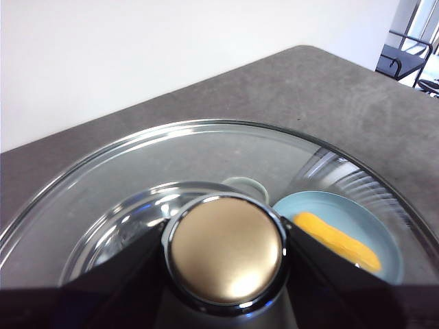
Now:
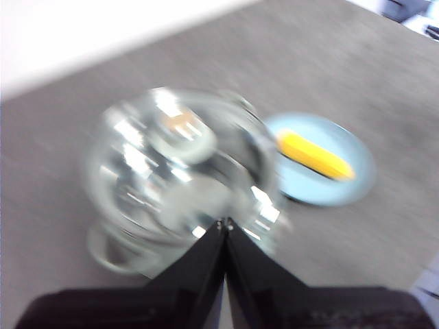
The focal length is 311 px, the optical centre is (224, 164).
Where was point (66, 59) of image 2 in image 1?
[53, 121]
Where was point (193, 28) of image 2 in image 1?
[193, 88]
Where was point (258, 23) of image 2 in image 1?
[260, 84]
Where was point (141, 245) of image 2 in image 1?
out of view
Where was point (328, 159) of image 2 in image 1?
[354, 250]
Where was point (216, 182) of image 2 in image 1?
hidden
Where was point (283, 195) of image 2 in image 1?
hidden
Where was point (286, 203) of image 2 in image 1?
hidden
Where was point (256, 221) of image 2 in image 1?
out of view
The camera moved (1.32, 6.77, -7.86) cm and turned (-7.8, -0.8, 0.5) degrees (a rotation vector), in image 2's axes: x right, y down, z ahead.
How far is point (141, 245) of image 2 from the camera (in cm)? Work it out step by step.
In image 1: out of view, so can't triangulate
Depth by eye ~ 33.6 cm
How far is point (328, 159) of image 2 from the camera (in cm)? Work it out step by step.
In image 1: (354, 250)
Lens distortion: small
Without the rotation = (354, 250) rotated by (7.8, 0.8, -0.5) degrees = (356, 205)
Disparity in y = 205 - 159 = 46 px
Pixels from centre = 205 - 164 = 41 px
Depth = (focal length * move down - pixels from centre * move ahead) / disparity = (311 * 6.77 - 41 * (-7.86)) / 46 = (2105.47 - (-322.26)) / 46 = 2427.73 / 46 = 52.8 cm
